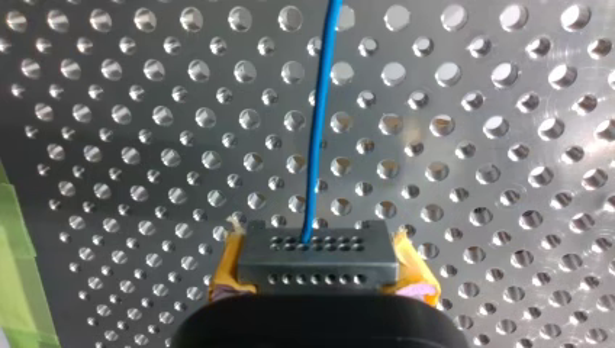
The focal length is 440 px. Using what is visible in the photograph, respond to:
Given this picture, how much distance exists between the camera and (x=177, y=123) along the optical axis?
195 millimetres

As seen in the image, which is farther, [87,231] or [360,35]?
[87,231]

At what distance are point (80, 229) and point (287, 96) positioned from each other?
139mm

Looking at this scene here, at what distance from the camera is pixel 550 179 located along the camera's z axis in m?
0.177

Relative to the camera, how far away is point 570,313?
0.203 meters

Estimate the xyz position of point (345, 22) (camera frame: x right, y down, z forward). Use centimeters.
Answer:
(1.4, -6.1, 16.4)

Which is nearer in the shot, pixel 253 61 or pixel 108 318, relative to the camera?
pixel 253 61

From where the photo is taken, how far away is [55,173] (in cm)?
22.0

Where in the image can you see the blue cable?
[315,123]

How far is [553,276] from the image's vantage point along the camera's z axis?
0.643 ft

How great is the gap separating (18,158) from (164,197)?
3.08 inches

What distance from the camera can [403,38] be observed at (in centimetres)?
16.3

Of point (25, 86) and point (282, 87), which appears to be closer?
point (282, 87)

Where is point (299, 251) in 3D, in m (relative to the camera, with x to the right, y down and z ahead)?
(-0.002, 0.016, 0.105)

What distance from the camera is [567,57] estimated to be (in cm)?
15.6

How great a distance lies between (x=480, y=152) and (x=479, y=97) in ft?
0.074

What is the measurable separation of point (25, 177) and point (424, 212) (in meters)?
0.200

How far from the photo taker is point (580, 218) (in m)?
0.182
